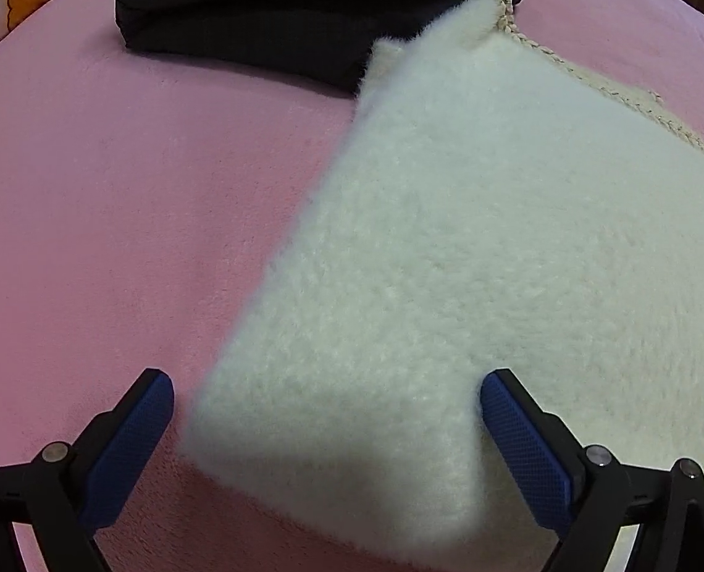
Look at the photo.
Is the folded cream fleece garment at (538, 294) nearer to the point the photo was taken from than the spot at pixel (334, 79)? Yes
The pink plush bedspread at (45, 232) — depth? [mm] 142 mm
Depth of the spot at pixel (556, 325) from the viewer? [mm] 118 mm
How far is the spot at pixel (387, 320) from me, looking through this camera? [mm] 112 mm
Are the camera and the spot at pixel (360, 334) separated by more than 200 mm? No
